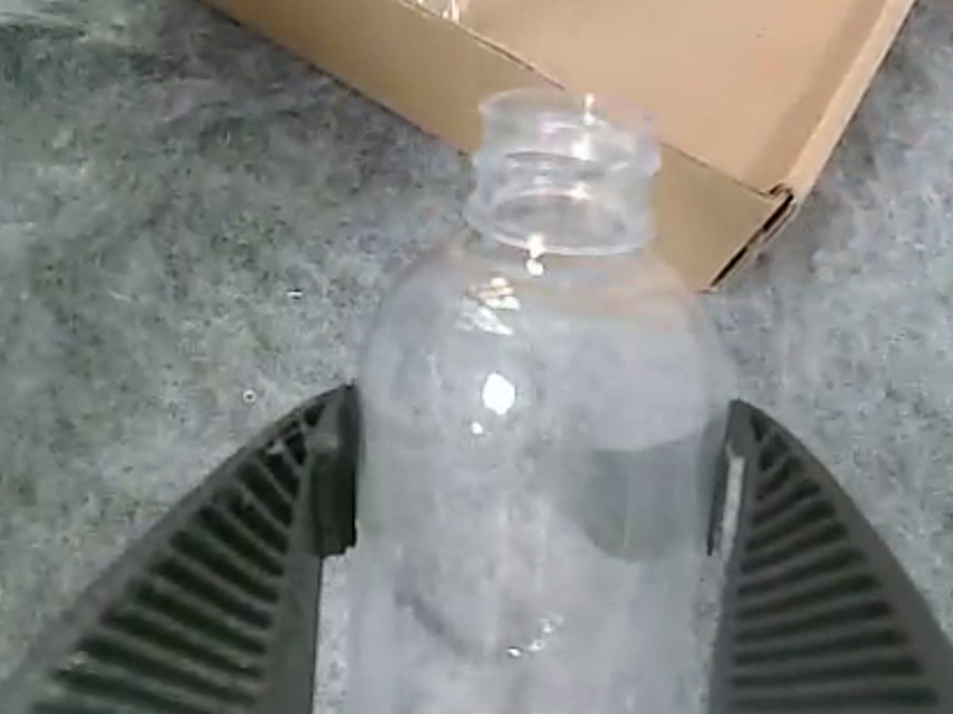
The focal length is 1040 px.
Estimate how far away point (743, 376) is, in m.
0.227
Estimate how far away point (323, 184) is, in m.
0.234
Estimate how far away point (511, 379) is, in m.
0.124
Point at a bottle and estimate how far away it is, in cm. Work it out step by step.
Pixel: (539, 385)
Edges: (364, 449), (714, 463)
Span in the image = sqrt((714 - 364)^2 + (463 - 449)^2) = 350 px
Physical span ≈ 4.4 cm
Depth = focal length * physical span / span in the image = 1040 * 4.4 / 350 = 13.1 cm
